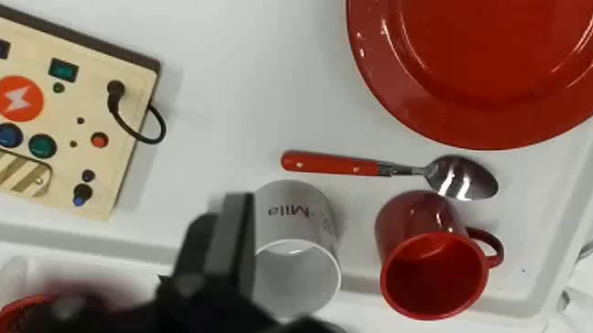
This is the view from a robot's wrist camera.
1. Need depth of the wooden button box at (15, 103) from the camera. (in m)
0.545 meters or so.
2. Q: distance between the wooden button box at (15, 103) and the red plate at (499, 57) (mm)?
About 402 millimeters.
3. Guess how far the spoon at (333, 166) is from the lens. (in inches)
The spoon at (333, 166) sits about 23.6 inches away.
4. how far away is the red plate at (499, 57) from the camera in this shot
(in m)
Its depth is about 0.565 meters.
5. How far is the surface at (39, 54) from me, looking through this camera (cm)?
The camera is 52.6 centimeters from the surface at (39, 54).
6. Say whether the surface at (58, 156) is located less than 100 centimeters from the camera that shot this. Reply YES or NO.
YES
